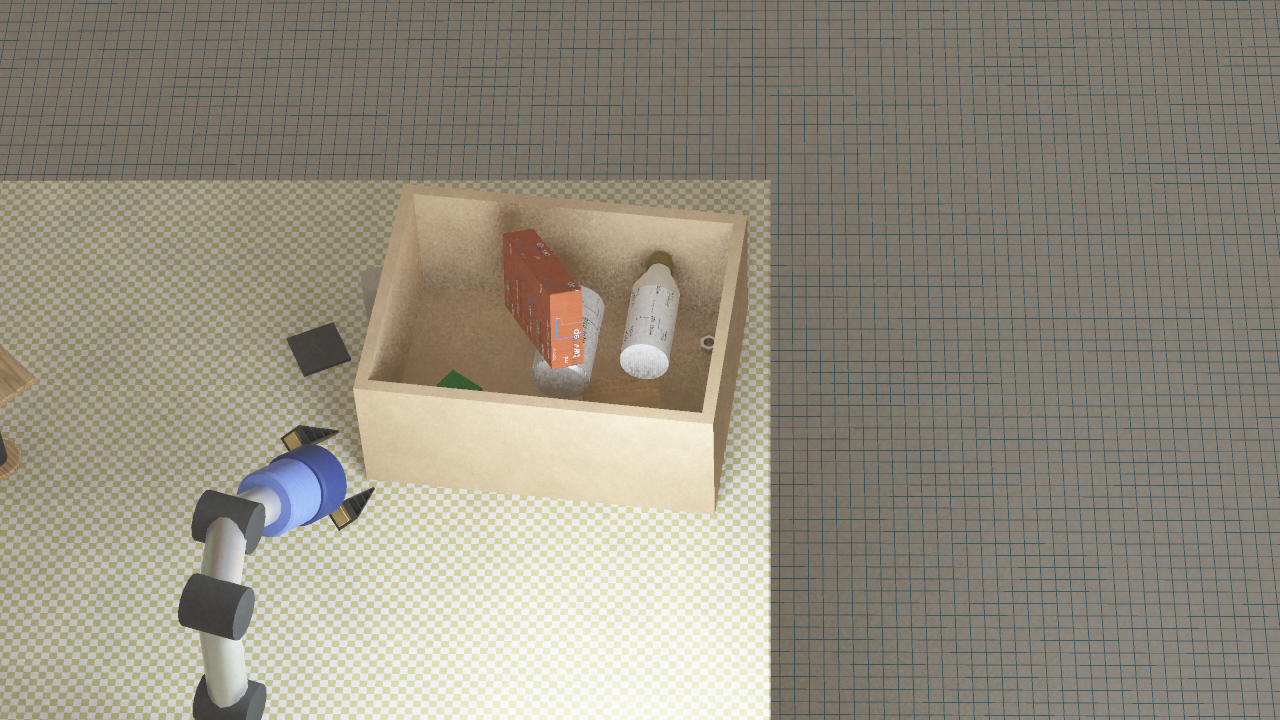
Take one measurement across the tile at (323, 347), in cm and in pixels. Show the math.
Real size ≈ 5.9 cm
Opposite edges: (295, 357), (342, 341)
Apparent size = √((342 - 295)² + (357 - 341)²) = 50 px
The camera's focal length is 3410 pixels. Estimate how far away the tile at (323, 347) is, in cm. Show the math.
Distance from the camera = focal length × real size / apparent size = 3410 × 5.9 / 50 = 402.4 cm
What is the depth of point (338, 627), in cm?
376.6
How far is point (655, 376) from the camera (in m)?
3.844
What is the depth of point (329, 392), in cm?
396.7
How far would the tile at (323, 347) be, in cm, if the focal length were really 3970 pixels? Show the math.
Distance from the camera = focal length × real size / apparent size = 3970 × 5.9 / 50 = 468.5 cm
